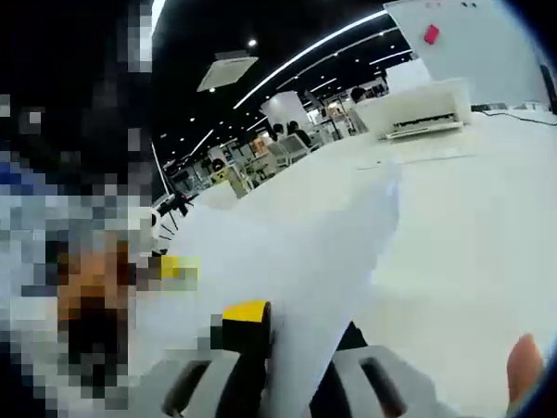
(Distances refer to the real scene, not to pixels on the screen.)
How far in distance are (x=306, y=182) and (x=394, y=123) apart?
40.1cm

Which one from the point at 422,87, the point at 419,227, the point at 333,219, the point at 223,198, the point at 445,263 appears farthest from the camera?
the point at 223,198

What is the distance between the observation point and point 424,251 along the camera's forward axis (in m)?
0.137

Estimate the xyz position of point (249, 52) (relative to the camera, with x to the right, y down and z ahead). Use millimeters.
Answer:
(-530, -2788, 2611)

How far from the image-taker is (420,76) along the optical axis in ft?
1.724

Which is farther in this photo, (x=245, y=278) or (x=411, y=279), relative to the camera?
(x=245, y=278)

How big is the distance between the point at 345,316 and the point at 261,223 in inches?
11.20

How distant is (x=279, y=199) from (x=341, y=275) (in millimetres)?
335

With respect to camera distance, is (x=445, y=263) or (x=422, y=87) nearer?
(x=445, y=263)

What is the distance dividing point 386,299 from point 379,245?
2.79 inches

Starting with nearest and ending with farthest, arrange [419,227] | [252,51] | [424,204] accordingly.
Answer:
1. [419,227]
2. [424,204]
3. [252,51]

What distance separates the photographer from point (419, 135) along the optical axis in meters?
0.456

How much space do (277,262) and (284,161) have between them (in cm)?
359.1

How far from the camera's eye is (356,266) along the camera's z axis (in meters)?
0.170

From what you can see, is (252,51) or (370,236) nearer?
(370,236)

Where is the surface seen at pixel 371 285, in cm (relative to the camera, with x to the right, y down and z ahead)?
(7.7, 6.3, 14.1)

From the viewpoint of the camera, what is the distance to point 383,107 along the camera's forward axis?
0.519 meters

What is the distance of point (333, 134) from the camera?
3548 mm

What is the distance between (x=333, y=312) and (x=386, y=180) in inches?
10.35

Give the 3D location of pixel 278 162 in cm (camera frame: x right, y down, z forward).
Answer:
(-0.2, -94.0, 388.0)

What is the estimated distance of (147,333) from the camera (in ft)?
0.635

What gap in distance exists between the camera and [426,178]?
239mm

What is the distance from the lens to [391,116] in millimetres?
533
